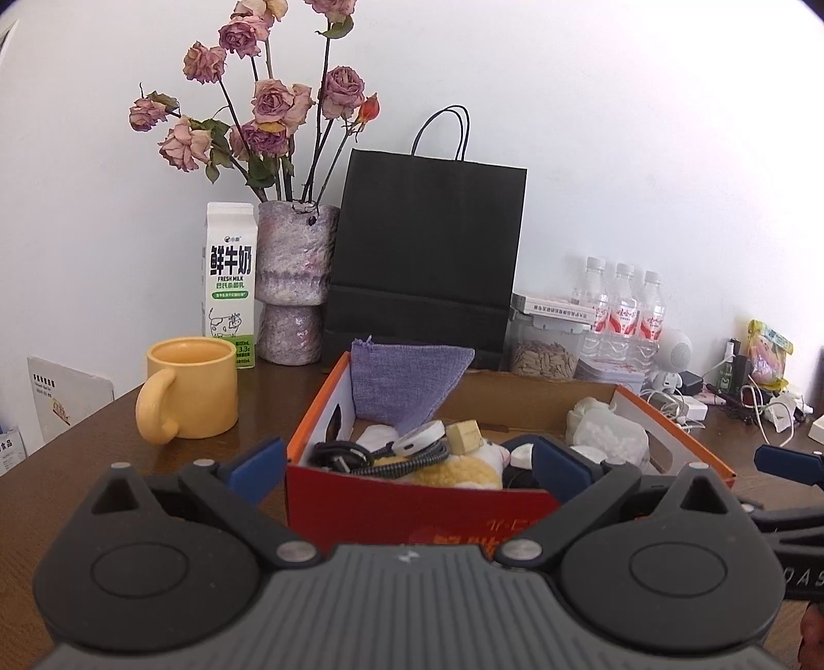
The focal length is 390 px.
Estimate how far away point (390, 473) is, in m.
0.220
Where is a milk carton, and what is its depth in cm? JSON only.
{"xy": [230, 284], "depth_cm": 47.9}
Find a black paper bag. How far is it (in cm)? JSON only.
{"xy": [425, 258], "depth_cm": 52.0}
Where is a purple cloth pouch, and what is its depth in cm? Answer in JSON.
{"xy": [407, 382], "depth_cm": 37.5}
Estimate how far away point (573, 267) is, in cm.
61.8
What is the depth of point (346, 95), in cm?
39.8
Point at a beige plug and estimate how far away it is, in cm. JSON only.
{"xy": [466, 437], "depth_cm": 26.3}
